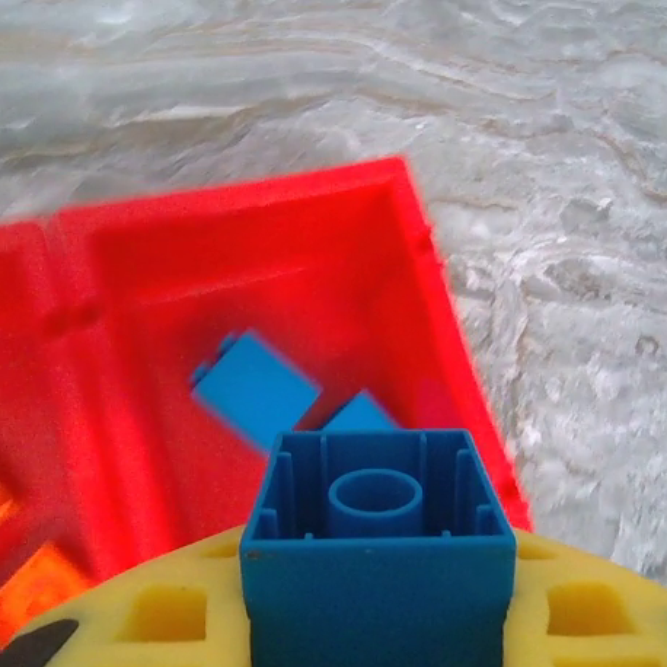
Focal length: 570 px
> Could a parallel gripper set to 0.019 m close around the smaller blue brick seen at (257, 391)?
No
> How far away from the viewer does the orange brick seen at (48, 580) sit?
~0.206 m
